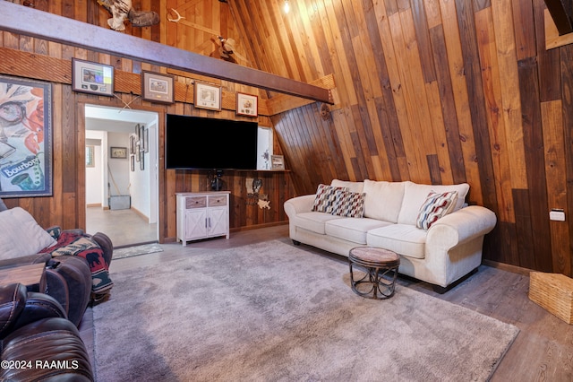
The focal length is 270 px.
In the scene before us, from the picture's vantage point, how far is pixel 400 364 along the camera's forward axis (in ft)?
4.91

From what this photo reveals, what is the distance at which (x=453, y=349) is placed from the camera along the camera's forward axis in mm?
1624

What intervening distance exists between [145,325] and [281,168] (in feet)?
12.5

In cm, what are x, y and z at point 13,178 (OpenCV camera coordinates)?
(-304, -13, 296)

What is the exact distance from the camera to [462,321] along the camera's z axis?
1.93m

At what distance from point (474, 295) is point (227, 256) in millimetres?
2671

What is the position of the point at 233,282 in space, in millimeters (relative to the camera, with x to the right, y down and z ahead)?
(-528, 900, 2631)

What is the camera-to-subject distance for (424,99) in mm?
2885

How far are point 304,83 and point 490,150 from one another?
2201mm

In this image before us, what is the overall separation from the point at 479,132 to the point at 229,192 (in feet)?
10.9

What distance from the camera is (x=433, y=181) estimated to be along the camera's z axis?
335cm

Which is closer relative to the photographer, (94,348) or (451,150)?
(94,348)

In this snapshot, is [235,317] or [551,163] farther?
[551,163]

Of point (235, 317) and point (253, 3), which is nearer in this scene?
point (235, 317)

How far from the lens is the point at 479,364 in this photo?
1495 mm

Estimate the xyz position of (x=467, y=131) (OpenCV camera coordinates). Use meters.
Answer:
(1.89, -0.62, 2.76)

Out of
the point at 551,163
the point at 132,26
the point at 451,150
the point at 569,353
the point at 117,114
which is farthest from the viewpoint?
the point at 117,114

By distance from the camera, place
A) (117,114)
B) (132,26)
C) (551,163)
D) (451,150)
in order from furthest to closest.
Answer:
(117,114) → (132,26) → (451,150) → (551,163)

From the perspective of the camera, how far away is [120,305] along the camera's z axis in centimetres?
215

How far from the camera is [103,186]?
25.8 ft

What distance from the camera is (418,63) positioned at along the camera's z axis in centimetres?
272

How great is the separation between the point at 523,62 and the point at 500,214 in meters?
1.53

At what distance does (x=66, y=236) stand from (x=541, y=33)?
4.26 metres
